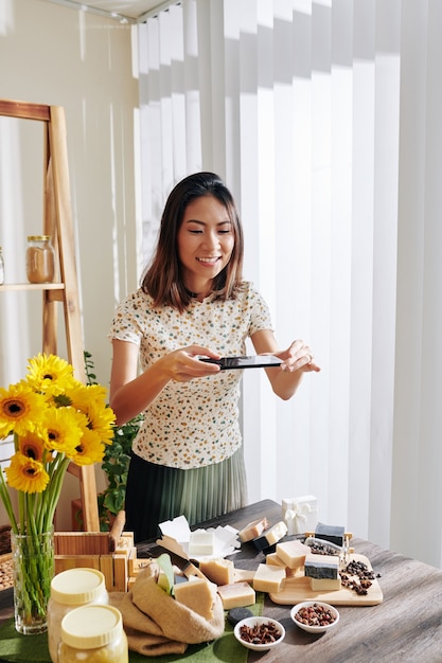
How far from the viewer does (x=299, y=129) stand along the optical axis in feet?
7.63

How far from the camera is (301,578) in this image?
4.14ft

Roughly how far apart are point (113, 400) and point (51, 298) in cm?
112

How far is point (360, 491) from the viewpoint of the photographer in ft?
7.11

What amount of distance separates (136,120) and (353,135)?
1.67 metres

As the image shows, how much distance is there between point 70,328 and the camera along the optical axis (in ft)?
8.15

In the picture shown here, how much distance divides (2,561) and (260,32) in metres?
2.44

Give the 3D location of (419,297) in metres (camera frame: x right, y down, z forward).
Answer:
(0.62, -0.11, 1.92)

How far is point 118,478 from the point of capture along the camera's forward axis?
9.75 ft

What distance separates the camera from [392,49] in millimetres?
1905

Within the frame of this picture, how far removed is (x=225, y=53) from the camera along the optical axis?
2576mm

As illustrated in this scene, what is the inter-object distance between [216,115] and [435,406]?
1.56m

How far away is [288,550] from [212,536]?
0.60 ft

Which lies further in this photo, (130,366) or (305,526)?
(130,366)

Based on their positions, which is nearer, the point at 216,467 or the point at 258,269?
the point at 216,467

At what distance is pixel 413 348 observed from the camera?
76.1 inches

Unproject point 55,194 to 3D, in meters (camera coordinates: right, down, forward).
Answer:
(-0.66, -0.54, 2.44)

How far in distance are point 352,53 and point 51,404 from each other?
1627mm

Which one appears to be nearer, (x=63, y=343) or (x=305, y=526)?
(x=305, y=526)

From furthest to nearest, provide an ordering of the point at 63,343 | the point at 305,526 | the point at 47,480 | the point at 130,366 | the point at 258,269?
the point at 63,343
the point at 258,269
the point at 130,366
the point at 305,526
the point at 47,480

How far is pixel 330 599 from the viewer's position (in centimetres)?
119

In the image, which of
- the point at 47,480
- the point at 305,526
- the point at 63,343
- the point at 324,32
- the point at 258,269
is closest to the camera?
the point at 47,480

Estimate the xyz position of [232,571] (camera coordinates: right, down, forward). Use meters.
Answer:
(0.02, 0.49, 1.26)
